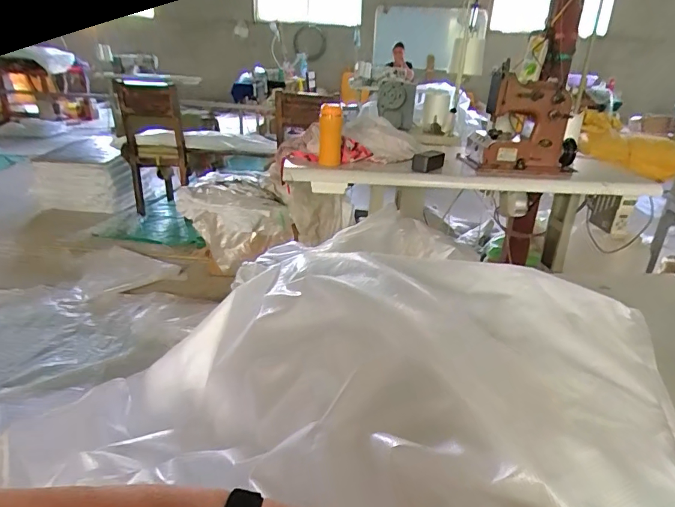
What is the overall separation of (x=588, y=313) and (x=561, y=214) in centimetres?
115.7

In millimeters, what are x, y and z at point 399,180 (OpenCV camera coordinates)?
(178, -209, 1295)

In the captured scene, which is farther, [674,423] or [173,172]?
[173,172]

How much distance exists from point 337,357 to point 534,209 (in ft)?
4.670

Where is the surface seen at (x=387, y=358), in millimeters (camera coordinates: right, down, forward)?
(50, 105, 453)

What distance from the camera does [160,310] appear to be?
1.706 metres

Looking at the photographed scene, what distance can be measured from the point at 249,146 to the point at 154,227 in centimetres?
81.2

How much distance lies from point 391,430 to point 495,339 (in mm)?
139

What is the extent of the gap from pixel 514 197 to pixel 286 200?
2.841 ft

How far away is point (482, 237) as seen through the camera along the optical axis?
237.8 cm

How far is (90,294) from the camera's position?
1.877m

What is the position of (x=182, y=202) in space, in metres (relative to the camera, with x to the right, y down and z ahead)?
(-0.690, -0.226, 2.019)

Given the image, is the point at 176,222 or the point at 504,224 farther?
the point at 176,222

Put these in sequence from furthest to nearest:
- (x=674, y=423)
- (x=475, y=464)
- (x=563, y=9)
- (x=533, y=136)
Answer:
1. (x=563, y=9)
2. (x=533, y=136)
3. (x=674, y=423)
4. (x=475, y=464)

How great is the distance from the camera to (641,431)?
0.389 m

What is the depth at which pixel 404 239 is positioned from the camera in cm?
109.1

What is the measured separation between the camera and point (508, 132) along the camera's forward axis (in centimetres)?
140.5

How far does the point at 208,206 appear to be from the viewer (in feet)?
6.314

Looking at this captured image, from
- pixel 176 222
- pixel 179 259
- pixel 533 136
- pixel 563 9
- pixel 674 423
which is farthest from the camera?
pixel 176 222

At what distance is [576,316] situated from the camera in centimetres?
52.5

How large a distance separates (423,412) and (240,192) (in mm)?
1540

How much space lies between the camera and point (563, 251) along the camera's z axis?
1.628m

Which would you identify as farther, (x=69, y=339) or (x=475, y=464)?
(x=69, y=339)
